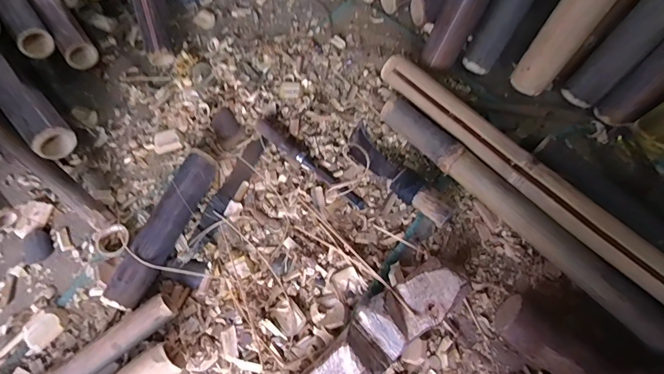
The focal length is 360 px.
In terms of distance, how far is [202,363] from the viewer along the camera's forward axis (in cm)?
53.9

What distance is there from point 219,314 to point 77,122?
0.467 meters

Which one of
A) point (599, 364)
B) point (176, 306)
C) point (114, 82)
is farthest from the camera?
point (114, 82)

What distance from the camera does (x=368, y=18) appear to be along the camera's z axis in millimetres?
772

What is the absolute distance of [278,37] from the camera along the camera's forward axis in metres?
0.760

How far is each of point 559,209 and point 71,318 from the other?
0.779 meters

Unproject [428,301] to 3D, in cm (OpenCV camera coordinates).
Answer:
(13.9, 16.4, 51.8)

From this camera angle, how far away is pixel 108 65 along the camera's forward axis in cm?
74.3

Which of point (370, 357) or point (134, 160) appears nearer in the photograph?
point (370, 357)

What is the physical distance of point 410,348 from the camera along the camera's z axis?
21.16 inches

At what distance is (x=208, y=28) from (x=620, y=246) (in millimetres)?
838

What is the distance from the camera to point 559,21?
57.9 cm

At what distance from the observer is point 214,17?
0.782 m

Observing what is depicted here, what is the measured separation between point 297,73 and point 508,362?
2.030 feet

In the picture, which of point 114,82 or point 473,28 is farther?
point 114,82

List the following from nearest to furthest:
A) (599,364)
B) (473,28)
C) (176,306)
(599,364), (176,306), (473,28)

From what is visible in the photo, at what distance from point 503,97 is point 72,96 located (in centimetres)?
85.2

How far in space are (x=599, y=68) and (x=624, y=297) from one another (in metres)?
0.379

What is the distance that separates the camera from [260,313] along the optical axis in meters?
0.559

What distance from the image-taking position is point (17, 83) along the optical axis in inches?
23.23

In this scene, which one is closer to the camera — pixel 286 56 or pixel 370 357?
pixel 370 357

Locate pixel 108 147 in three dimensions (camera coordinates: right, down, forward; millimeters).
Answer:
(-423, -75, 679)

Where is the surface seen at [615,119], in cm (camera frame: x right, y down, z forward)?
(51.0, -12.0, 64.6)
